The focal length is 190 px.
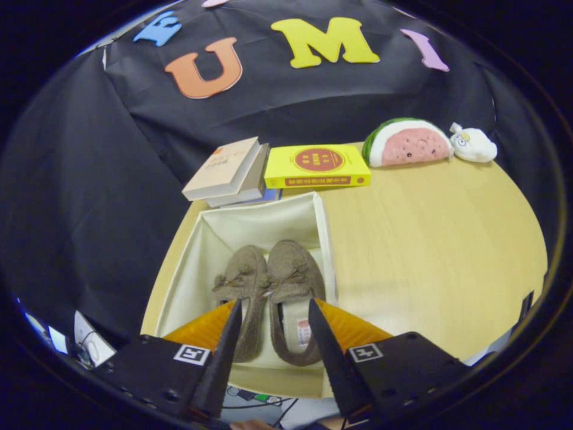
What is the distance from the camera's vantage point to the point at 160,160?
812 millimetres

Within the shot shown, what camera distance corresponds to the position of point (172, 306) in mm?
176

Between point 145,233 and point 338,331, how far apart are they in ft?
3.350

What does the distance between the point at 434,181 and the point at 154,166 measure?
1173 mm

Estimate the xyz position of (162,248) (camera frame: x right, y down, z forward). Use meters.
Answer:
(-0.670, 0.207, 0.866)

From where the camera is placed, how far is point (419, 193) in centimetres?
40.5

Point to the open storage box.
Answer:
(191, 263)

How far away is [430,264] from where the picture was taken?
26.9cm

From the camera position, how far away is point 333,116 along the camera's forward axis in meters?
0.667

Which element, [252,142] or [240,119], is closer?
[252,142]

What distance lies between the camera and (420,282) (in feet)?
0.830

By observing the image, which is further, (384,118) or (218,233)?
(384,118)

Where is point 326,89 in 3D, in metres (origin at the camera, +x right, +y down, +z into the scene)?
(0.160, -0.560, 0.582)

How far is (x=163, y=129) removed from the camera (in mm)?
708

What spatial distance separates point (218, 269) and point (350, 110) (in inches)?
30.52

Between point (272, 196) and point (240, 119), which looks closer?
point (272, 196)

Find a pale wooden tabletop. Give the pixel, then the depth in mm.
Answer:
[430,239], 308 mm

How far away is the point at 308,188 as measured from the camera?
1.678 ft

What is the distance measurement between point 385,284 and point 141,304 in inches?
43.75
